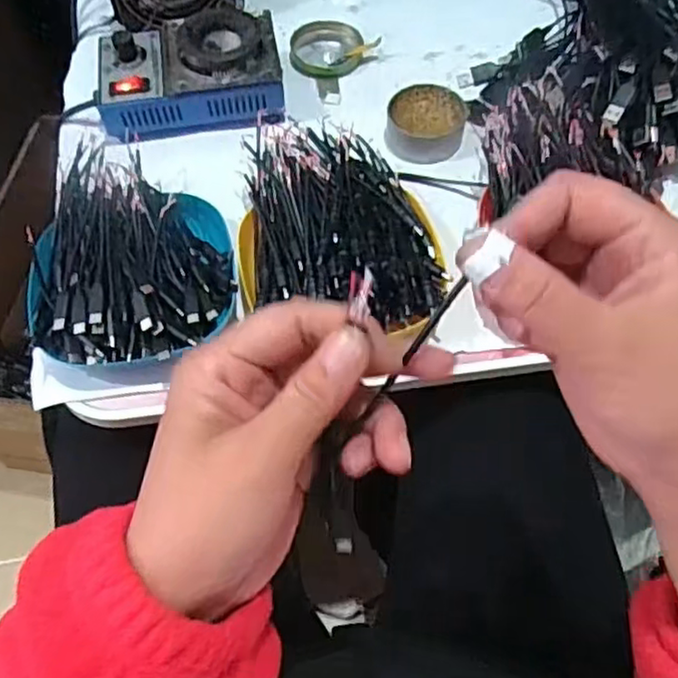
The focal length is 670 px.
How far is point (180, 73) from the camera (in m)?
0.529
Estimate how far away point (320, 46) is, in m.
0.604
